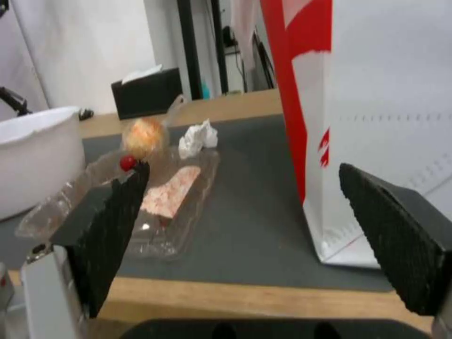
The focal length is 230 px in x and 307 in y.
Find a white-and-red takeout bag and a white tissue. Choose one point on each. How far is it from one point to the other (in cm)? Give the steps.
White-and-red takeout bag: pixel (363, 66), depth ≈ 15.4 cm
White tissue: pixel (200, 135), depth ≈ 44.4 cm
Offset across the image ≈ 14.3 cm
Depth offset = 44.4 − 15.4 = 29.0 cm
Total distance = √(offset across the image² + depth offset²) = √(14.3² + 29.0²) = 32.3 cm
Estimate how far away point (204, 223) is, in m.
0.277
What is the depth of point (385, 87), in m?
0.150
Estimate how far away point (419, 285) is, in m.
0.076
